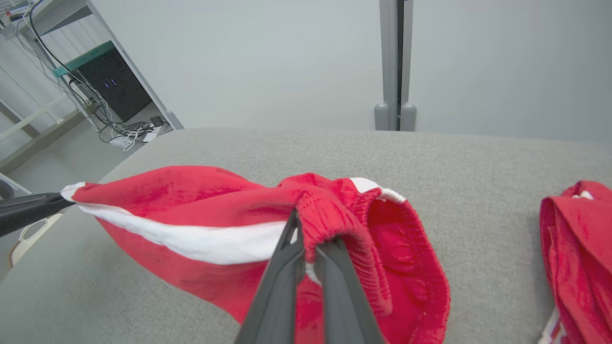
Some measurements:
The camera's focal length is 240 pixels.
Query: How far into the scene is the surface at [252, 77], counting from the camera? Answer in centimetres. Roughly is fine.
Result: about 78 centimeters
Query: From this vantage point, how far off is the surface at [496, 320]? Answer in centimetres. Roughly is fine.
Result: about 17 centimeters
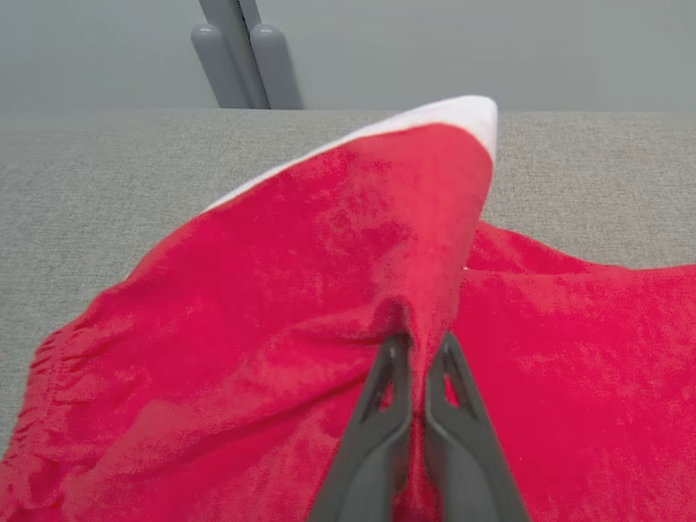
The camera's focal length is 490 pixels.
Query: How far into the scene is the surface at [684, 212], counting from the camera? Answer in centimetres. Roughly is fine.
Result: about 25 centimeters
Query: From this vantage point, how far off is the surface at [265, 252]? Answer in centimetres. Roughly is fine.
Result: about 14 centimeters
